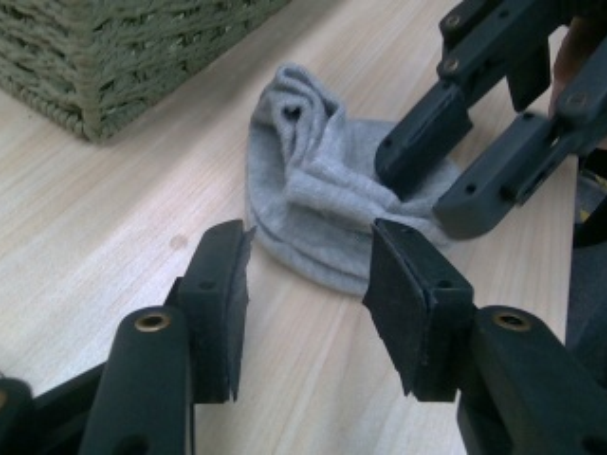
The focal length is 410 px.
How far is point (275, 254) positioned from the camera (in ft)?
0.50

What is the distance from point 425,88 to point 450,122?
0.390ft

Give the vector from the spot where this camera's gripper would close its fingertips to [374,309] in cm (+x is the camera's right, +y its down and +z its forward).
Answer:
(1.6, 1.3, -1.4)

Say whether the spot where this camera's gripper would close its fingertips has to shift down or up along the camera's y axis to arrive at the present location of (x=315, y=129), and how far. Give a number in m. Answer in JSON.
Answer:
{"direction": "up", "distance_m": 0.039}

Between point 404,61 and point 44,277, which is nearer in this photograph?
point 44,277

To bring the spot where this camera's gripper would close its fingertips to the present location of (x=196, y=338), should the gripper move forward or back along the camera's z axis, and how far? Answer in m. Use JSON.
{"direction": "back", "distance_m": 0.041}

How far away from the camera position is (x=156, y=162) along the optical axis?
0.16 meters

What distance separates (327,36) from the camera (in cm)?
25.1

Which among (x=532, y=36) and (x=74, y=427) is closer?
(x=74, y=427)

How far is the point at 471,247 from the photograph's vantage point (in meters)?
0.19

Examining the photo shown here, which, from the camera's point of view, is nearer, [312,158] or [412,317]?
[412,317]

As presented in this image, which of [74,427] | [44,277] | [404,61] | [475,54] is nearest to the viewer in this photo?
[74,427]

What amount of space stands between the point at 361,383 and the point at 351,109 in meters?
0.14

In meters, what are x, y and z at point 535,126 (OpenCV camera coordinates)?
(0.065, -0.029, 0.121)

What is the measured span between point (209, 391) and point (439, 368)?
0.04 m

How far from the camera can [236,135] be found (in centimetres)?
18.1

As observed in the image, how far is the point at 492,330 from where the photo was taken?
68 mm

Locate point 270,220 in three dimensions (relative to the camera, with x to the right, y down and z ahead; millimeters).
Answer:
(-13, -2, 150)

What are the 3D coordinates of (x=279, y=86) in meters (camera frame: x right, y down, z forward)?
(-0.009, -0.052, 0.150)

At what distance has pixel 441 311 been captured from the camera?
2.86 inches

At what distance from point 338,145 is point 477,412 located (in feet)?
0.31

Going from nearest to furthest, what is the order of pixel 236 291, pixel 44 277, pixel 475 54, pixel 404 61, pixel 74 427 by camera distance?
pixel 74 427 → pixel 236 291 → pixel 44 277 → pixel 475 54 → pixel 404 61

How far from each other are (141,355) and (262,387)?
0.244 feet

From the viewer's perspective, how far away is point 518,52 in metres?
0.15

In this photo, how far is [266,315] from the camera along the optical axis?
140mm

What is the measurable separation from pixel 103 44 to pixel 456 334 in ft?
0.43

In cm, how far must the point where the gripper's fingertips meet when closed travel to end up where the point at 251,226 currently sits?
4.9
